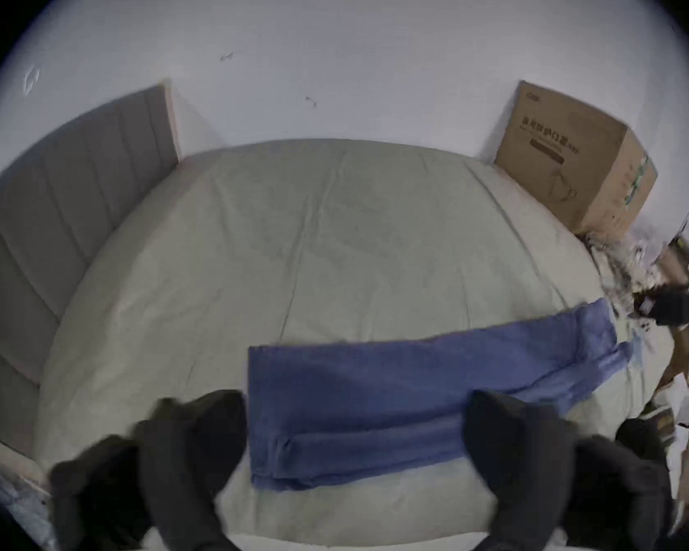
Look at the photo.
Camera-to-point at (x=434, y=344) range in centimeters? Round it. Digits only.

27

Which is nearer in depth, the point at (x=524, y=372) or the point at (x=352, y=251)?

point at (x=524, y=372)

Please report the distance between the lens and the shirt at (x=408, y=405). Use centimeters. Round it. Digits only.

21

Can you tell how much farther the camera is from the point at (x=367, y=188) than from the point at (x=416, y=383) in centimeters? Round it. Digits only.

32

